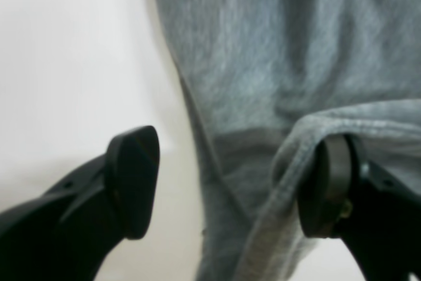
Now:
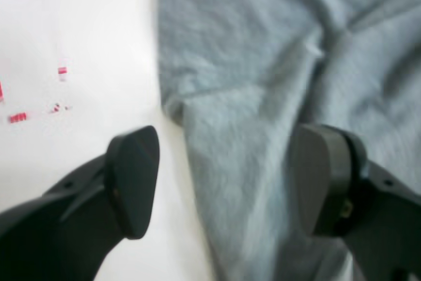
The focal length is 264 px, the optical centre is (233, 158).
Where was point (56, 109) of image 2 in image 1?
out of view
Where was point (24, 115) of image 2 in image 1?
out of view
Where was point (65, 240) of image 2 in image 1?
on the gripper
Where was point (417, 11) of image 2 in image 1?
out of view
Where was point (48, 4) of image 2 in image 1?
out of view
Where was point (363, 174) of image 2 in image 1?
on the gripper
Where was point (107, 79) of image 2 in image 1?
out of view
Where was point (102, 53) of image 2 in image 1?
out of view
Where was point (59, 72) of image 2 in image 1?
out of view
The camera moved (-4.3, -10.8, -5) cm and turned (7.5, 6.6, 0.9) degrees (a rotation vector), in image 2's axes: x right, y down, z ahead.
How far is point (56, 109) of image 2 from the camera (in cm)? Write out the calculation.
Same point in image 1: out of view, so can't triangulate
Depth by eye ≈ 27.3 cm
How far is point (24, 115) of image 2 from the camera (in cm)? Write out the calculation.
Same point in image 1: out of view, so can't triangulate
Depth by eye ≈ 27.4 cm
